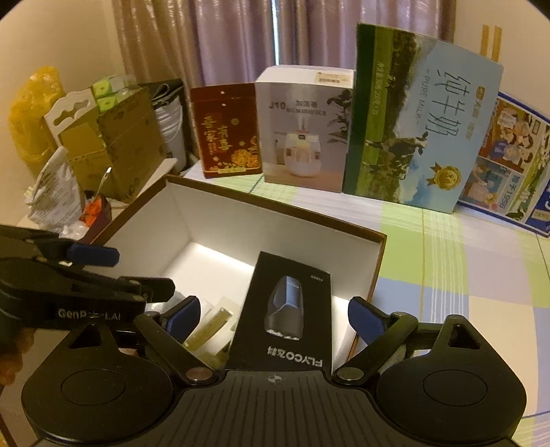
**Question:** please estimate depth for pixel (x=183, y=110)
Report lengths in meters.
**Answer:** Somewhere near 1.247 meters.

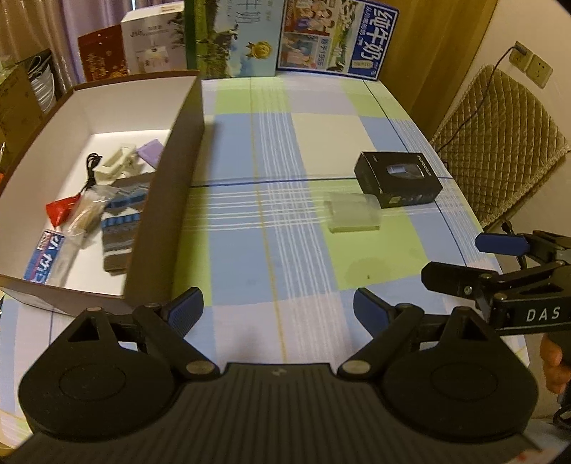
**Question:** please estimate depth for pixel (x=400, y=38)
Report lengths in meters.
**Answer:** Somewhere near 0.585 meters.

